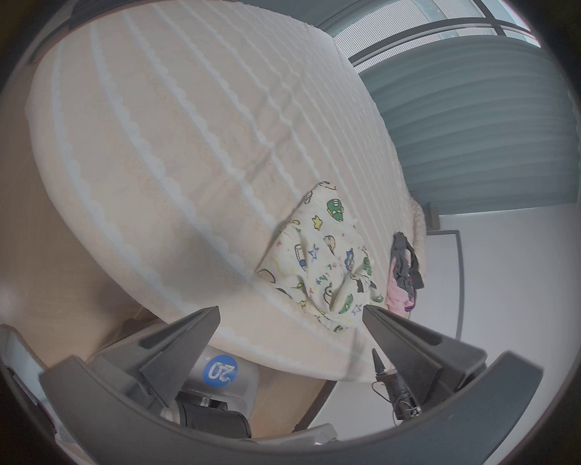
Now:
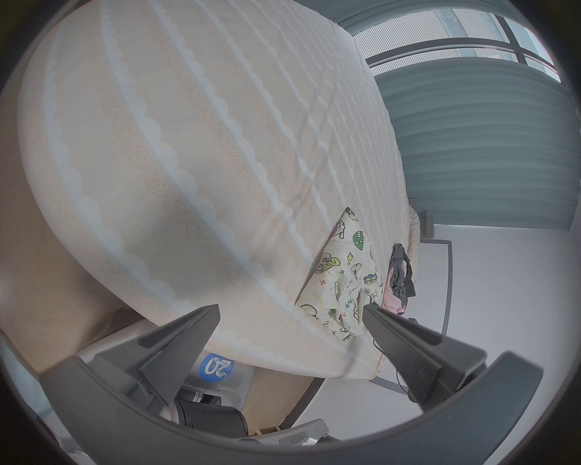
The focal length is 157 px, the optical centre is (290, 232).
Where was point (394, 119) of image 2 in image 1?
[385, 111]
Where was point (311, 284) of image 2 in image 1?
[271, 249]
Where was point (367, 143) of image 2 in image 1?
[347, 126]
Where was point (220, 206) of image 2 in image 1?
[171, 165]
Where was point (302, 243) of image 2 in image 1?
[261, 208]
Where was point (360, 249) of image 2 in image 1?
[339, 220]
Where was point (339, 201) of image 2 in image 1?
[311, 174]
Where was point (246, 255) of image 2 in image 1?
[193, 210]
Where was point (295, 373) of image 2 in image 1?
[275, 366]
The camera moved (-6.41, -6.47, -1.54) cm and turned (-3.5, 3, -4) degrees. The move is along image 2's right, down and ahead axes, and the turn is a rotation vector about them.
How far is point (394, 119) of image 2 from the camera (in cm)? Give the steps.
Match in image 1: (385, 111)
Lens distortion: too large to triangulate
Depth by eye ≈ 103.2 cm
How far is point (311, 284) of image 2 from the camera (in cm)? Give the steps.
Match in image 1: (271, 249)
Lens distortion: small
Corrected for the turn = (271, 249) rotated by (3.5, -3, 4) degrees = (262, 238)
Parallax in x = 262 - 311 = -49 px
Pixels from centre = 262 - 290 = -28 px
Depth = (focal length · move right - pixels from centre · move ahead) / parallax = (157 · (-6.41) - (-28) · (-1.54)) / (-49) = (-1006.37 - 43.12) / (-49) = -1049.49 / (-49) = 21.4 cm
